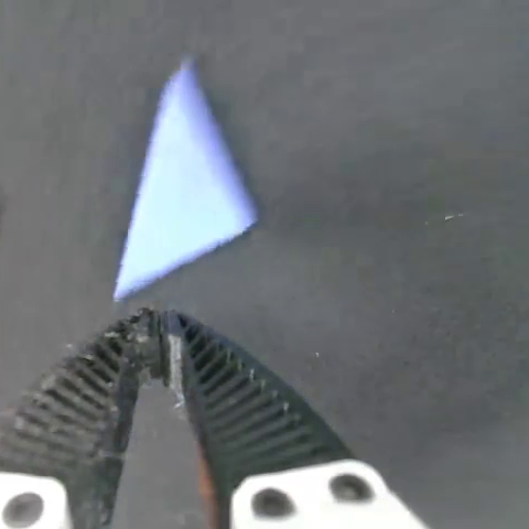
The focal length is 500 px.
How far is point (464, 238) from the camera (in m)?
0.15
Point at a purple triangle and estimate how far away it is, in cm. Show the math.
Location: (186, 186)
Edge pixels: (140, 178), (254, 204)
Size in pixels = sqrt((254 - 140)**2 + (204 - 178)**2) = 117 px
True size ~ 3.5 cm
Depth = focal length * true size / size in pixels = 500 * 3.5 / 117 = 15.0 cm
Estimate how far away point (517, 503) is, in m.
0.21
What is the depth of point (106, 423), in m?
0.09
